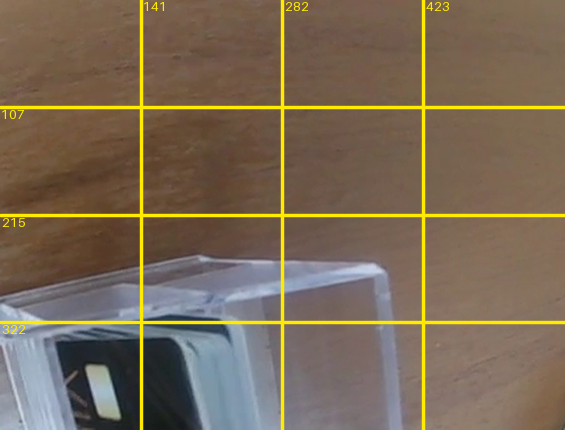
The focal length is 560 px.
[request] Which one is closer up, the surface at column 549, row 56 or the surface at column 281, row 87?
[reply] Looks like the surface at column 281, row 87.
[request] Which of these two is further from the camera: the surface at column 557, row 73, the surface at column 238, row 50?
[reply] I think the surface at column 557, row 73.
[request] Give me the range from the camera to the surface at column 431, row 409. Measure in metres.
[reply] The surface at column 431, row 409 sits about 0.184 metres away.
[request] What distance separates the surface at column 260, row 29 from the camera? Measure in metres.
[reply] 0.166 metres, roughly.
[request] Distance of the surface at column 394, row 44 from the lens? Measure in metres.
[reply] The camera is 0.181 metres from the surface at column 394, row 44.
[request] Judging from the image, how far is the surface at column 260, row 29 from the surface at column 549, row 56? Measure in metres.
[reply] The distance is about 0.126 metres.
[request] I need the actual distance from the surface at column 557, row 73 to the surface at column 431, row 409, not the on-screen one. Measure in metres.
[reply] It's about 0.148 metres.
